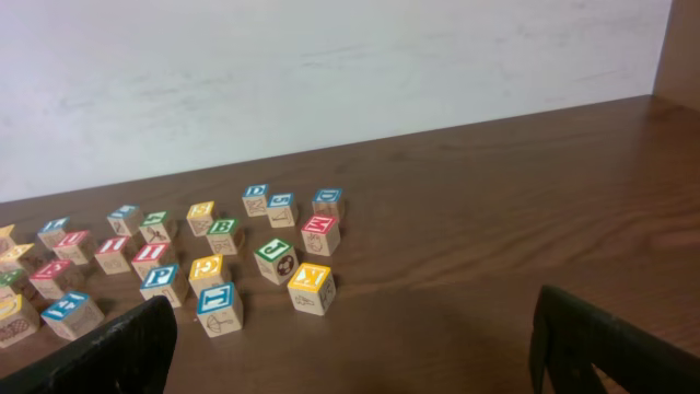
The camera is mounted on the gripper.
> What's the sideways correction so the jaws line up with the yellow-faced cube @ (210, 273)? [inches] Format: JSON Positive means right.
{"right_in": -5.1}
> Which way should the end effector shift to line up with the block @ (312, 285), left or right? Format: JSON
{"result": "left"}
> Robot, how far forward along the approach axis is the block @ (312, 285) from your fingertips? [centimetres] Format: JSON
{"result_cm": 17.0}
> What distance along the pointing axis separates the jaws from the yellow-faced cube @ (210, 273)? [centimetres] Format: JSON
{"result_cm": 20.0}
